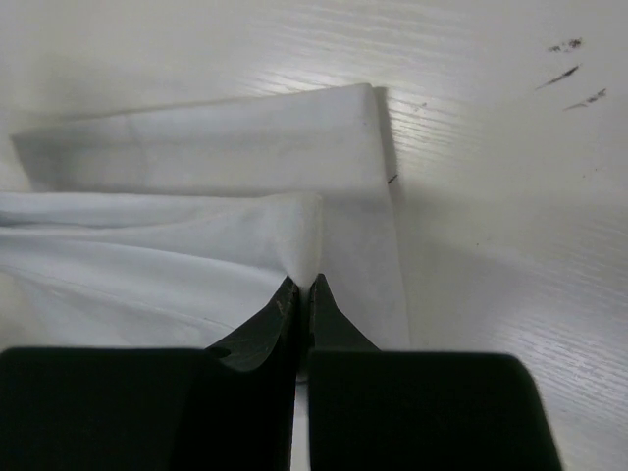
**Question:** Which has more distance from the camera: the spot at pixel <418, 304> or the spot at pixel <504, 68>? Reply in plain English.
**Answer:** Looks like the spot at pixel <418, 304>.

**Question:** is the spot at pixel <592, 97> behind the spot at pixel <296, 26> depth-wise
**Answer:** Nope

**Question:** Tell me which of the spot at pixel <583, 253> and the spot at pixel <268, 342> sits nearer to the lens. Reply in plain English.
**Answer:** It's the spot at pixel <268, 342>.

